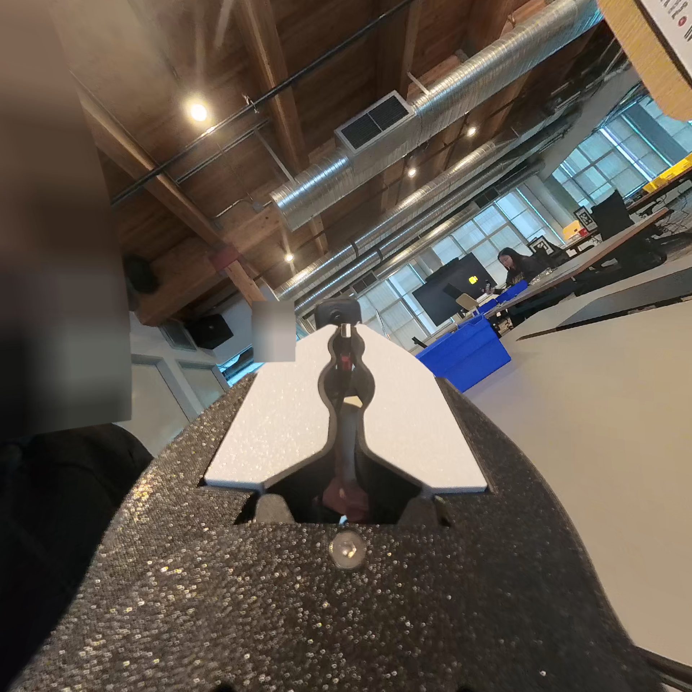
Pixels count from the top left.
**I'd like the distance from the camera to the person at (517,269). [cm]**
351.7 cm, roughly.

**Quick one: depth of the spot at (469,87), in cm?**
Roughly 283.8 cm from the viewpoint.

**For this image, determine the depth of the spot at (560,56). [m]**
The spot at (560,56) sits about 4.312 m away.

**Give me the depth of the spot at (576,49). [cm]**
Roughly 436.9 cm.

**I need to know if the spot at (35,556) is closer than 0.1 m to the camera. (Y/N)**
N

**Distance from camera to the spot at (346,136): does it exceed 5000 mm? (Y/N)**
N

